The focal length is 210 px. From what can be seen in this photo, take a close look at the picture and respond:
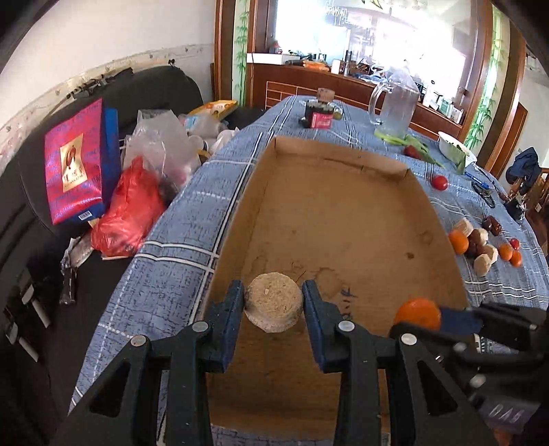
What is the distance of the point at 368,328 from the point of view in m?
0.137

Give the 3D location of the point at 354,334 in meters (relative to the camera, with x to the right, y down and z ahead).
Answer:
(0.031, 0.039, 0.069)

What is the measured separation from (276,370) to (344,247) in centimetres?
12.1

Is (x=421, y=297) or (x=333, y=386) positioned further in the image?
(x=421, y=297)

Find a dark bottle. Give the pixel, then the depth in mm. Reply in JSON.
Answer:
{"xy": [321, 115], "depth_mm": 346}

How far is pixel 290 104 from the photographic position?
18.41 inches

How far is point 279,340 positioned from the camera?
5.11 inches

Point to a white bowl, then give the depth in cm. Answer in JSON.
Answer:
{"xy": [445, 145], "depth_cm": 40.7}

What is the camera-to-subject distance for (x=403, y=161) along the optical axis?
1.008 ft

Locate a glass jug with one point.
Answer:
(395, 103)

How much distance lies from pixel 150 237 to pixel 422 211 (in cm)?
29.7

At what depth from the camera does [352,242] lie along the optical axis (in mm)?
192

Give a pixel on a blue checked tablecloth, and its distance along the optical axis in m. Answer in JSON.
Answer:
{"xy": [178, 247], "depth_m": 0.165}

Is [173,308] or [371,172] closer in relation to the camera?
[173,308]

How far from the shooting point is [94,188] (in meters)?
0.415

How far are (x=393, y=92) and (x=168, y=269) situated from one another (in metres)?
0.510

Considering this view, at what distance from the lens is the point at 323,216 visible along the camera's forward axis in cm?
21.2

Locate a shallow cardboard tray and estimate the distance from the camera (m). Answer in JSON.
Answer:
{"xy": [343, 213], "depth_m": 0.218}

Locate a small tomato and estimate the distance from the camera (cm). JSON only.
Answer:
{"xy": [439, 183], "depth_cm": 28.4}

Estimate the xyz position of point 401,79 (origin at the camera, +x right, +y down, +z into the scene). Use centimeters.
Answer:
(60.8, -71.9, 67.0)

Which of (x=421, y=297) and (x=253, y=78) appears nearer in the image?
(x=421, y=297)

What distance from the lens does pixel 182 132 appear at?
0.598m

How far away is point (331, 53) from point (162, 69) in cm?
90.9
